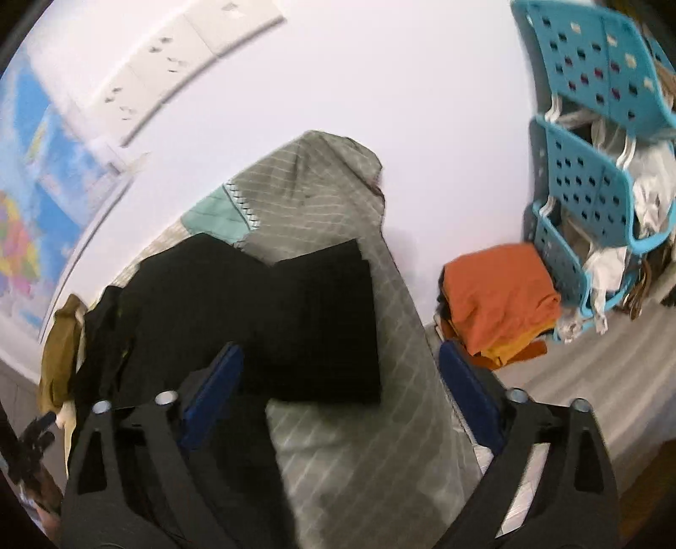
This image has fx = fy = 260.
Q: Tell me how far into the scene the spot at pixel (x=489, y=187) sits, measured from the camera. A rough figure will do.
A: Approximately 40 centimeters.
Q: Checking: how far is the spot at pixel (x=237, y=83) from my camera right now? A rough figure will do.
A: Approximately 23 centimeters.
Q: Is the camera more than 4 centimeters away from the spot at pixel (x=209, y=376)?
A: Yes.
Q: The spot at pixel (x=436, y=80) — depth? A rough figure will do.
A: Approximately 26 centimeters.
